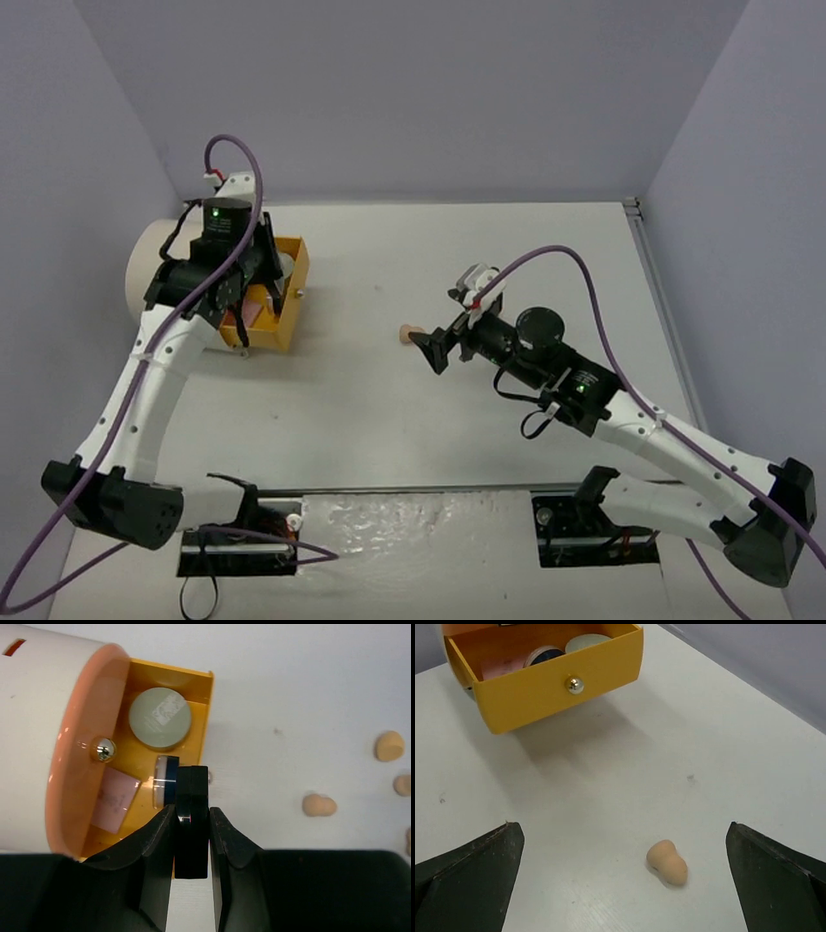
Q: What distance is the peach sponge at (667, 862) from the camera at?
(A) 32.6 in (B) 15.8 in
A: B
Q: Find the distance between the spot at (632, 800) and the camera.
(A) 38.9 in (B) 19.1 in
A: B
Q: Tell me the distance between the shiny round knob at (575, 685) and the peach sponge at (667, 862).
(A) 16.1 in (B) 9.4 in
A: B
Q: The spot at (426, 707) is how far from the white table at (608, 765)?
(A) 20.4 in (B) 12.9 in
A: B
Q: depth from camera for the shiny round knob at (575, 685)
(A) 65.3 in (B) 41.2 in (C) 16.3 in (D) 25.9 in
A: C
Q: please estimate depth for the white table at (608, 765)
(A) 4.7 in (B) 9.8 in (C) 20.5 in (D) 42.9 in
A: C
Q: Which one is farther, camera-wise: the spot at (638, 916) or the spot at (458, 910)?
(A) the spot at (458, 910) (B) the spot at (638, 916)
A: B
